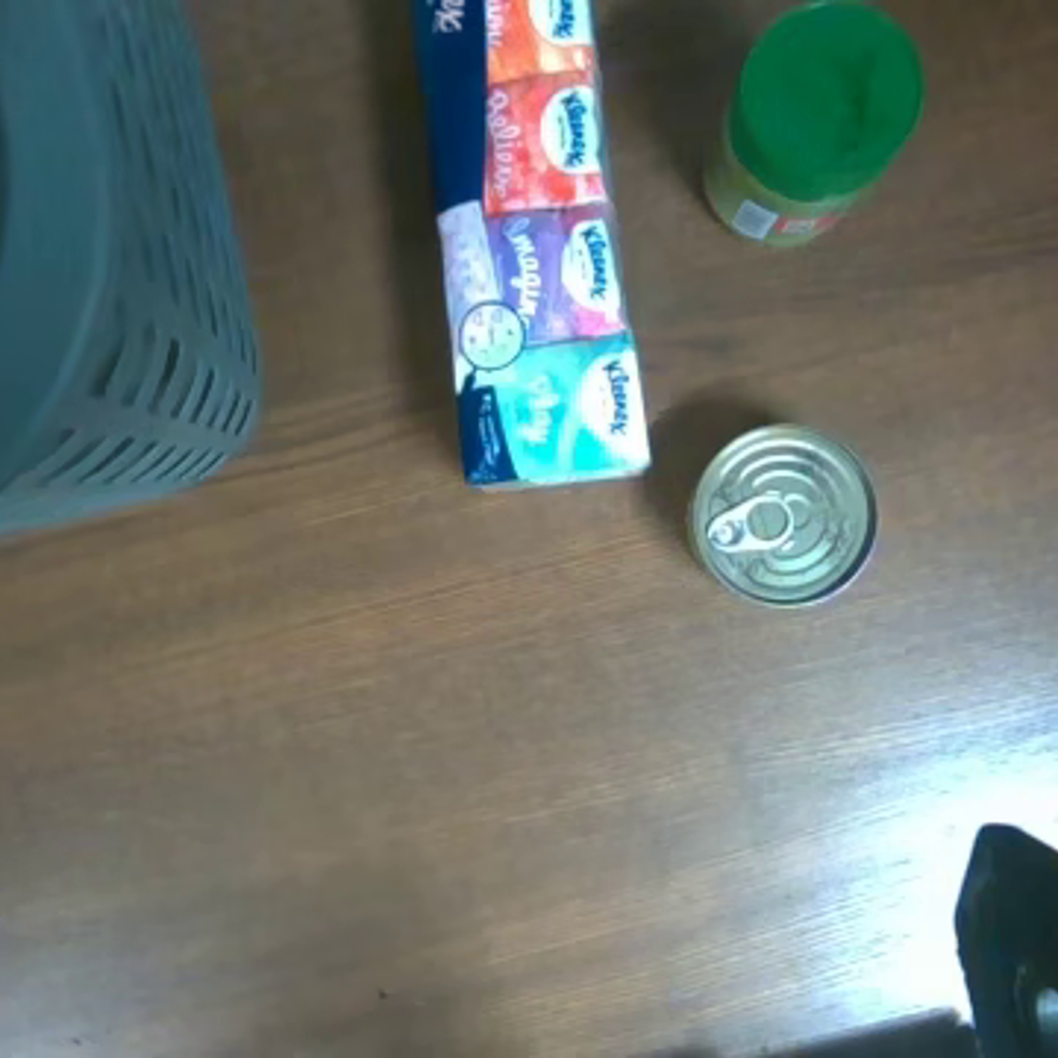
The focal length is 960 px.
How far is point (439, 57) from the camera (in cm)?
38.8
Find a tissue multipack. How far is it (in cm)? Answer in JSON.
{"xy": [536, 239], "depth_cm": 37.9}
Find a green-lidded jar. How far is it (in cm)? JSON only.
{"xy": [824, 110], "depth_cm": 34.7}
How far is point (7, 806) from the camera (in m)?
0.448
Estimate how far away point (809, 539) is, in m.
0.395
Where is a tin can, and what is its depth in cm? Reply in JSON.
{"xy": [783, 515], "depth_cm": 39.6}
